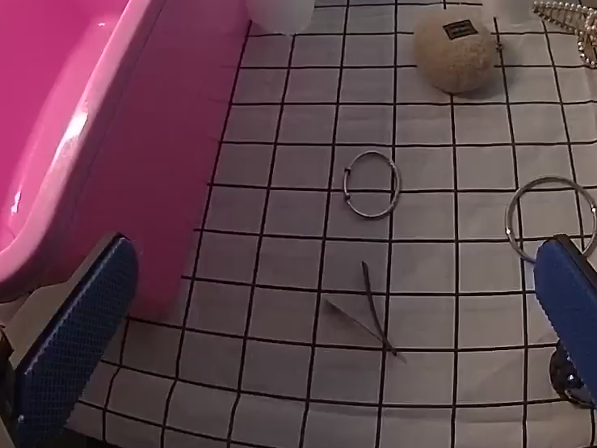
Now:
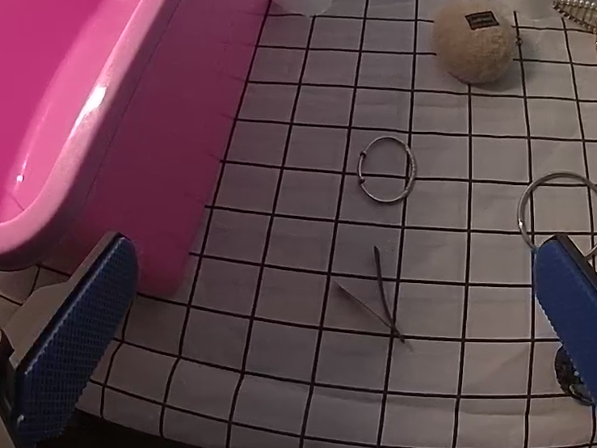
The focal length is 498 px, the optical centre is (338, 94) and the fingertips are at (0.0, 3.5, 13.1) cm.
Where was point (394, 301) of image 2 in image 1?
[384, 314]
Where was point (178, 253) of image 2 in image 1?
[170, 276]
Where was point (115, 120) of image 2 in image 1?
[95, 143]
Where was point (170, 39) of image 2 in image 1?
[147, 62]
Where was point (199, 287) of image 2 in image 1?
[192, 309]
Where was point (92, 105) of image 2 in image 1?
[74, 131]
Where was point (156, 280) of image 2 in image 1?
[150, 304]
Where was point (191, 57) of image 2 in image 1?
[169, 82]
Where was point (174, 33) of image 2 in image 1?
[151, 56]
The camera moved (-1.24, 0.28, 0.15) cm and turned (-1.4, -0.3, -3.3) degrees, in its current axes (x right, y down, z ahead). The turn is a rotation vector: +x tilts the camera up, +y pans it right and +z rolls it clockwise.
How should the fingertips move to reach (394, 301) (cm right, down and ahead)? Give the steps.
Same point in image 1: (384, 314)
Lens distortion: too large to triangulate
Depth ≈ 30.3 cm
Right of the camera ≈ 3.6 cm
Down from the camera ≈ 13.4 cm
From the fingertips = (right, down, depth) − fingertips = (3.6, 13.4, 30.3) − (0.0, 3.5, 13.1) = (3.6, 9.9, 17.2) cm
Between the fingers? no
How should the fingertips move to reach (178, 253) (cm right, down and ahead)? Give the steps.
Same point in image 1: (170, 276)
Lens distortion: too large to triangulate
Depth ≈ 30.7 cm
Right of the camera ≈ -10.7 cm
Down from the camera ≈ 10.6 cm
From the fingertips = (right, down, depth) − fingertips = (-10.7, 10.6, 30.7) − (0.0, 3.5, 13.1) = (-10.7, 7.1, 17.6) cm
Between the fingers? no
